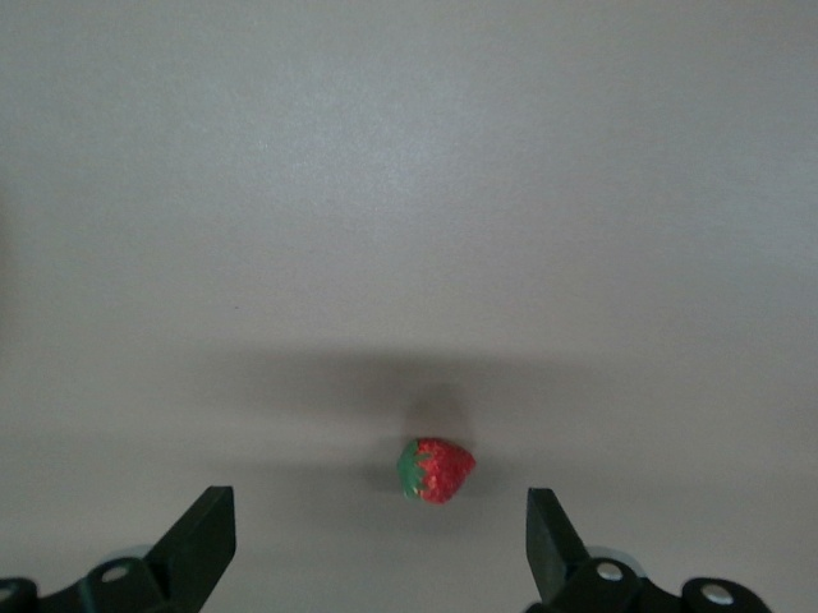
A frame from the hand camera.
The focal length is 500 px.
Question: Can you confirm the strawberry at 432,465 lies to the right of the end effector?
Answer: Yes

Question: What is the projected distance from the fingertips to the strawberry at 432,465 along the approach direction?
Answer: Roughly 2.5 inches

